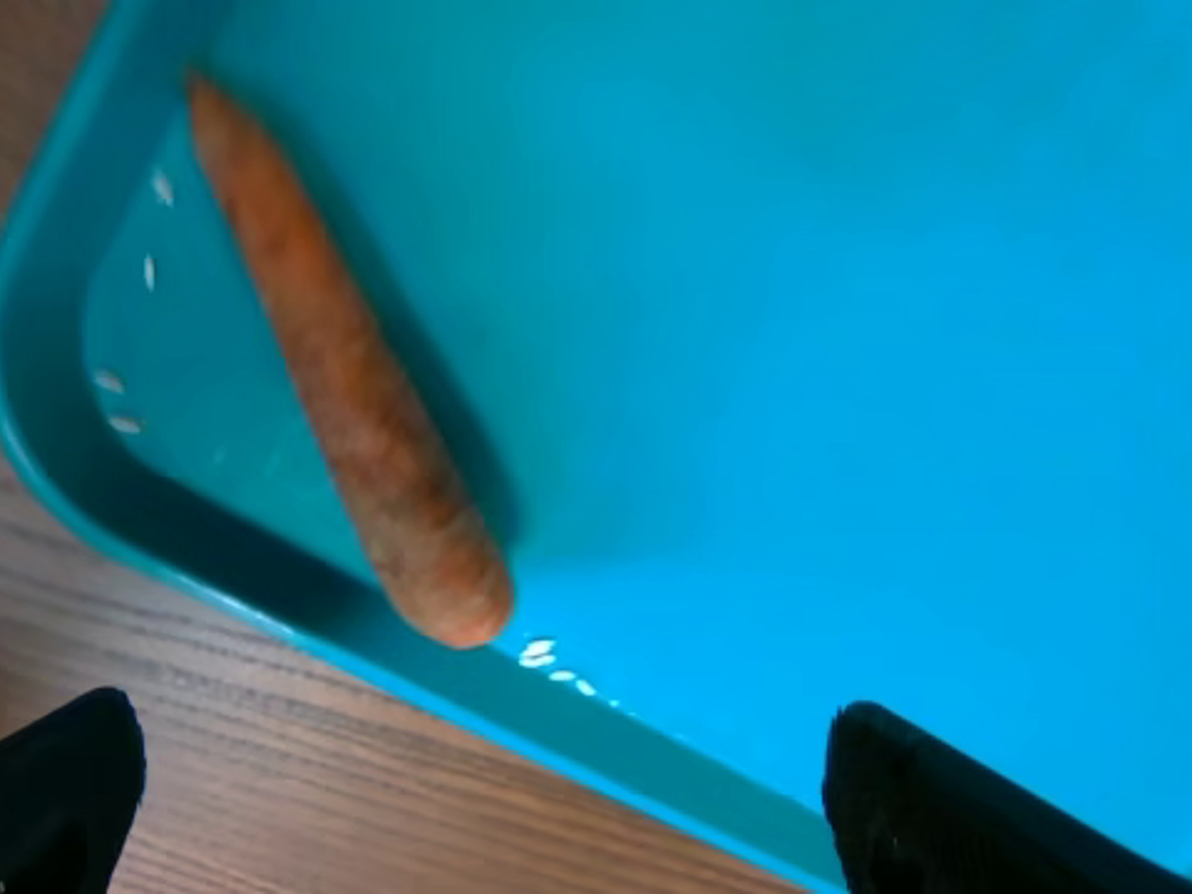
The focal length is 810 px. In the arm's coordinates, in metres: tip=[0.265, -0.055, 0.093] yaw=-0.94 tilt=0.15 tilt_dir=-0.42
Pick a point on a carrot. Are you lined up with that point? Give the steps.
Carrot: at (425, 537)
Spot straight below the gripper: (438, 483)
Error right in the picture ≈ -0.003 m
Error up in the picture ≈ -0.010 m
Picture right, in the arm's axes = (cos(yaw), sin(yaw)) = (cos(-0.94), sin(-0.94)) = (0.590, -0.808)
Picture up, in the arm's axes = (-sin(yaw), cos(yaw)) = (0.808, 0.590)
Move = error right × picture right + error up × picture up = -0.003 × (0.590, -0.808) + (-0.010) × (0.808, 0.590) = (-0.010, -0.003) m
New position = tip + move = (0.265, -0.055) + (-0.010, -0.003) = (0.255, -0.058) m
Length of the move = √((-0.010)² + (-0.003)²) = 0.010 m
Lined up (within 0.02 m)? 0.010 < 0.02, so yes
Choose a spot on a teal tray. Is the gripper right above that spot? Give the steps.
Teal tray: at (813, 259)
Spot straight below the gripper: (438, 483)
Error right in the picture ≈ 0.082 m
Error up in the picture ≈ 0.040 m
Picture right, in the arm's axes = (cos(yaw), sin(yaw)) = (cos(-0.94), sin(-0.94)) = (0.590, -0.808)
Picture up, in the arm's axes = (-sin(yaw), cos(yaw)) = (0.808, 0.590)
Move = error right × picture right + error up × picture up = 0.082 × (0.590, -0.808) + 0.040 × (0.808, 0.590) = (0.081, -0.043) m
New position = tip + move = (0.265, -0.055) + (0.081, -0.043) = (0.346, -0.098) m
Length of the move = √(0.081² + (-0.043)²) = 0.092 m
Lined up (within 0.02 m)? 0.092 ≥ 0.02, so no
